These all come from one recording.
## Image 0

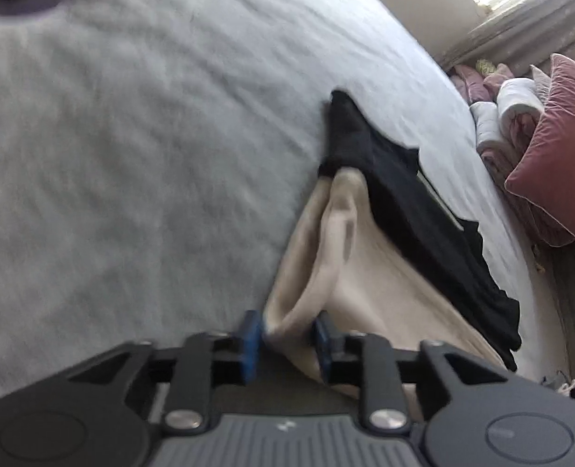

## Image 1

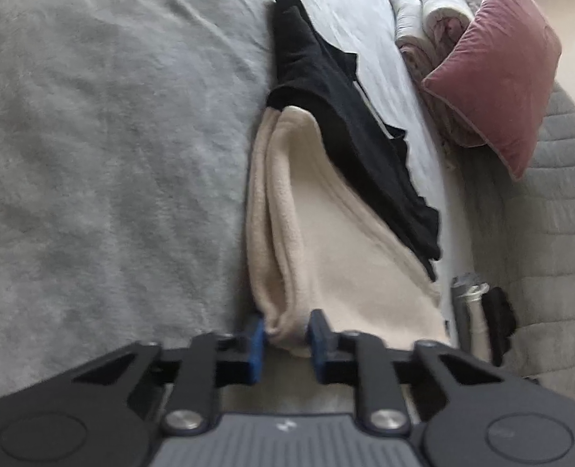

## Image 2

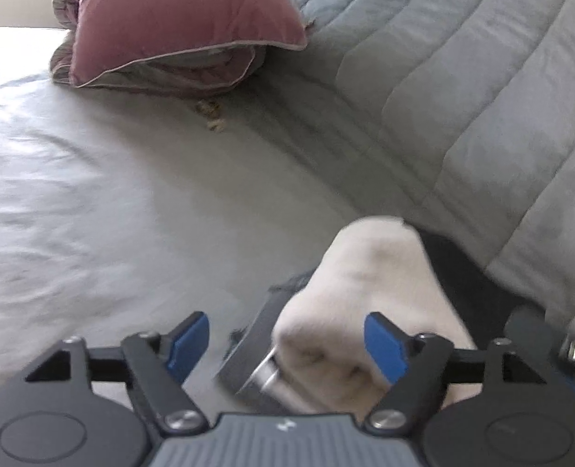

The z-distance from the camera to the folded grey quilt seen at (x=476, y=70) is 42.5 centimeters.
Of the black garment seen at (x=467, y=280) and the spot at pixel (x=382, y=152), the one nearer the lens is the black garment seen at (x=467, y=280).
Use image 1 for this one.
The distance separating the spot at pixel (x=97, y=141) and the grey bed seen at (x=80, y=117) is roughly 1.1 centimeters.
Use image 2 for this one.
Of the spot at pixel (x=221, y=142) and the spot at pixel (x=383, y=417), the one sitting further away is the spot at pixel (x=221, y=142).
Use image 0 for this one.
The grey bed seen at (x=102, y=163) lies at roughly 14.2 centimeters from the camera.
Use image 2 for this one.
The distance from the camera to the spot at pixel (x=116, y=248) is 29.6 centimeters.
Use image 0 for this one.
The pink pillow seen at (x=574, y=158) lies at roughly 66.5 centimeters from the camera.
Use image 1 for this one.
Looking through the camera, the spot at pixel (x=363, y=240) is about 26.1 centimeters away.
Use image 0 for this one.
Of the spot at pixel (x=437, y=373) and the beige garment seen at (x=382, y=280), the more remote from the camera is the beige garment seen at (x=382, y=280).
